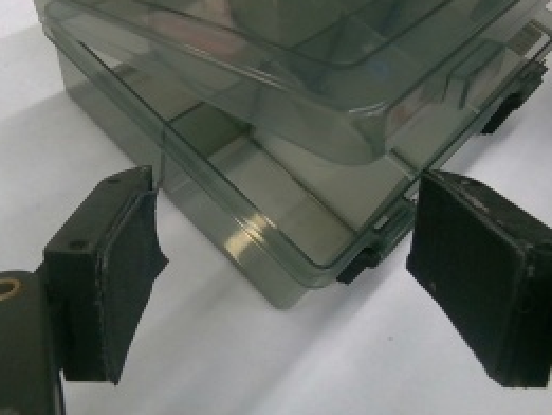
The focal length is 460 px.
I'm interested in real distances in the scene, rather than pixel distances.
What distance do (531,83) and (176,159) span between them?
165mm

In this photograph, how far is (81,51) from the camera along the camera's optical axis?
148 millimetres

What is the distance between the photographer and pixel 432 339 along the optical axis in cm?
17.0

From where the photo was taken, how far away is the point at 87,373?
7.3 centimetres

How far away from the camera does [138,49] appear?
143 mm

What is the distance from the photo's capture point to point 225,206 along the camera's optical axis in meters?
0.14

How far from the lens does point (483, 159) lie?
22.6cm

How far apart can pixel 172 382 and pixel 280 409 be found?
0.113 feet

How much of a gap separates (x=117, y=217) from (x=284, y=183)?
11.3 cm

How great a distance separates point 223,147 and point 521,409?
144 mm

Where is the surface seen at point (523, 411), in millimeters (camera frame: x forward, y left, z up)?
(165, -84, -70)

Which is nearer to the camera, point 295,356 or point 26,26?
point 295,356

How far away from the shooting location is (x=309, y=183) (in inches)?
7.32

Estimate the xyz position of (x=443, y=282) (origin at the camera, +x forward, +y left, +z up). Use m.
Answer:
(0.095, -0.033, -0.015)

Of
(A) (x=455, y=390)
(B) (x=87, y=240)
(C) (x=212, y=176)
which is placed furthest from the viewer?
(A) (x=455, y=390)

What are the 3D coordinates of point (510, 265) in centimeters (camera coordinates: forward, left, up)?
(7.6, -3.7, -0.9)

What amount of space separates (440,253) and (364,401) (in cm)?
7.8

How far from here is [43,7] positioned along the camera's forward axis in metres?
0.15

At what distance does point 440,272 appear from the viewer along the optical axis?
0.10 metres

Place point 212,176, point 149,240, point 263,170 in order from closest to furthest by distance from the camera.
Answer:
point 149,240, point 212,176, point 263,170

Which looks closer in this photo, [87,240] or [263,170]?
[87,240]

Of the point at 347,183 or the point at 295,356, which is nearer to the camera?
the point at 295,356
